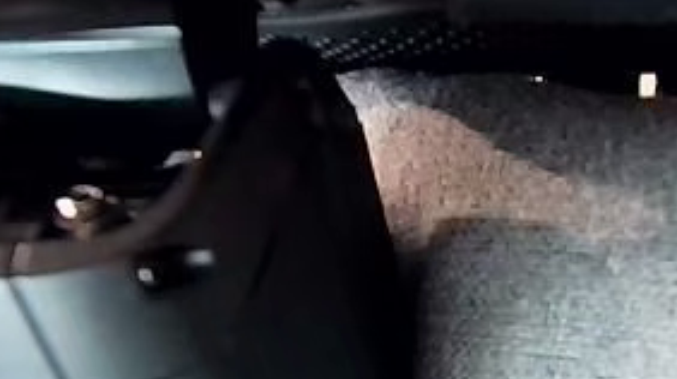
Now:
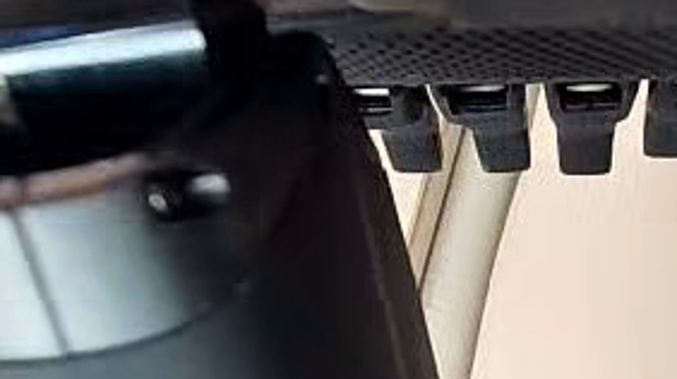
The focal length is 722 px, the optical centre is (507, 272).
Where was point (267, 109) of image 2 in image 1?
on the gripper
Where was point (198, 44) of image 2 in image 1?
moved
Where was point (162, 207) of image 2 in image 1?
on the gripper
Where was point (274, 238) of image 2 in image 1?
on the gripper
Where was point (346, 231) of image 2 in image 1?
on the gripper
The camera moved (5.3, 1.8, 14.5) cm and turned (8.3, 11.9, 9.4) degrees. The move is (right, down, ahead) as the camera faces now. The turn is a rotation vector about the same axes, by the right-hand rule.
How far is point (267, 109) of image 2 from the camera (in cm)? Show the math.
Match in image 1: it moves with the camera, so can't triangulate
Depth by eye ≈ 5.3 cm
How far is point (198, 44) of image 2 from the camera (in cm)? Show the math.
Match in image 1: it moved, so can't triangulate
Depth by eye ≈ 4.7 cm
